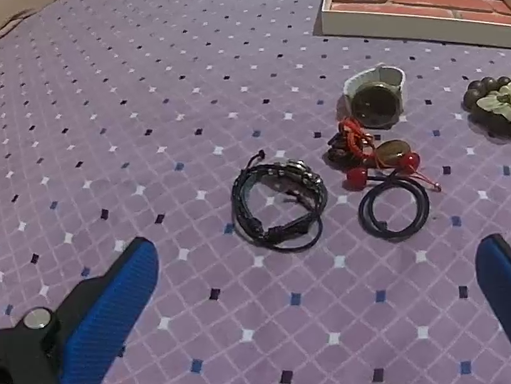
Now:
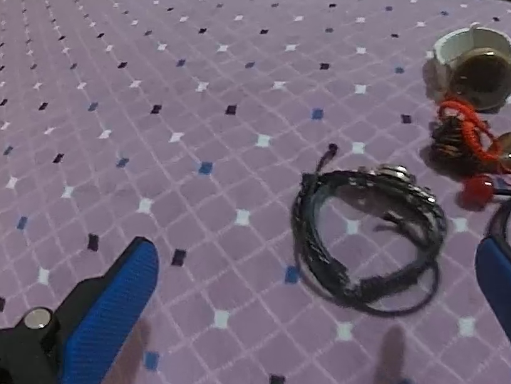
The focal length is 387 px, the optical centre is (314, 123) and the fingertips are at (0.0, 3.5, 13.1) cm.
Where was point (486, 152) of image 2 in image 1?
[365, 153]
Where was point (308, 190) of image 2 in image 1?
[243, 179]
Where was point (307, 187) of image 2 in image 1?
[242, 177]
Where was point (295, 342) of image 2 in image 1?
[227, 268]
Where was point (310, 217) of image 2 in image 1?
[242, 194]
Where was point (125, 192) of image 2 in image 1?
[127, 183]
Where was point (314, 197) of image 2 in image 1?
[246, 183]
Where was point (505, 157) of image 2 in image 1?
[384, 157]
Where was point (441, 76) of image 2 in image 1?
[347, 105]
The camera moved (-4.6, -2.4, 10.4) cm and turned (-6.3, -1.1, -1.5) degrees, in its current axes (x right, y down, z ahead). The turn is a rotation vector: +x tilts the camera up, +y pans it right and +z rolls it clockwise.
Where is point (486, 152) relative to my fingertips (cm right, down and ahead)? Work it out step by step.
Same point in image 1: (365, 153)
Lens distortion: too large to triangulate
Depth by eye: about 18.0 cm
Right of the camera: about 8.6 cm
Down from the camera: about 1.5 cm
Offset = (right, down, depth) - fingertips = (8.6, 1.5, 18.0) - (0.0, 3.5, 13.1) = (8.6, -2.0, 4.9) cm
Between the fingers? no
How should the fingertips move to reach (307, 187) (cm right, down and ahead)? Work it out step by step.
Same point in image 1: (242, 177)
Lens distortion: small
Without the rotation = (242, 177) rotated by (6.3, 1.1, 1.5) degrees = (249, 132)
Disparity in x = 249 - 307 = -58 px
Pixels from centre = 249 - 314 = -65 px
Depth = (focal length * move right - pixels from centre * move ahead) / disparity = (387 * (-4.6) - (-65) * 10.4) / (-58) = (-1780.2 - (-676)) / (-58) = -1104.2 / (-58) = 19.0 cm
Right of the camera = (x - centre x) * depth / focal length = (307 - 314) * 19.0 / 387 = -0.3 cm
Down from the camera = (y - centre y) * depth / focal length = (187 - 123) * 19.0 / 387 = 3.1 cm
Offset = (right, down, depth) - fingertips = (-0.3, 3.1, 19.0) - (0.0, 3.5, 13.1) = (-0.3, -0.4, 5.9) cm
Between the fingers? no
